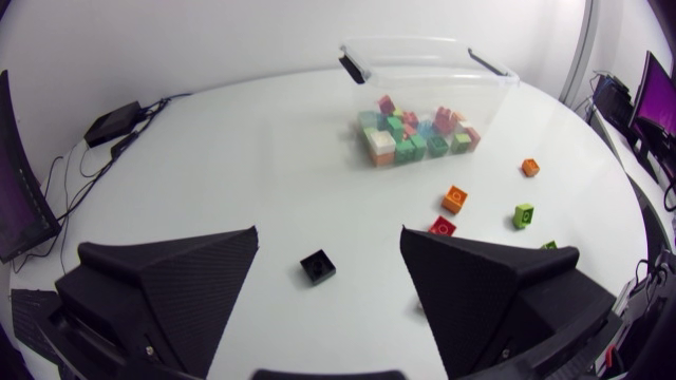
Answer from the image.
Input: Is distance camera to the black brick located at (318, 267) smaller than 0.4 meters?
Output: yes
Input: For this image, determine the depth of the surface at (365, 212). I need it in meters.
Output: The surface at (365, 212) sits about 0.341 meters away.
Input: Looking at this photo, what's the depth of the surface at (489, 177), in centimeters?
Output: Roughly 37.1 centimeters.
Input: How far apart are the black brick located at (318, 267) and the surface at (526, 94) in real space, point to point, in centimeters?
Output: Estimated: 91.2 centimeters.
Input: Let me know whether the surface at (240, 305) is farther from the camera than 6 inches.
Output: yes
